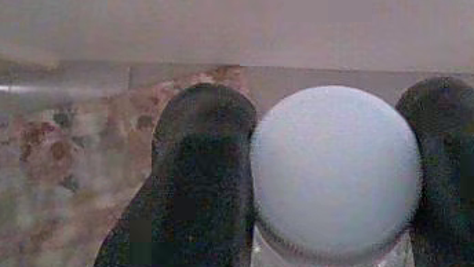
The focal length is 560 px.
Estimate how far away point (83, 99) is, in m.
0.659
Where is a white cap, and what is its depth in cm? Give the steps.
Pixel: (334, 153)
Endpoints: (336, 87), (336, 260)
Apparent size = 260 − 87 = 173 px
Actual size ≈ 2.6 cm
Distance = focal length × actual size ÷ apparent size = 560 × 2.6 ÷ 173 = 8.4 cm
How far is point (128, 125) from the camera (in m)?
0.652
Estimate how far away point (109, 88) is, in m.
0.658
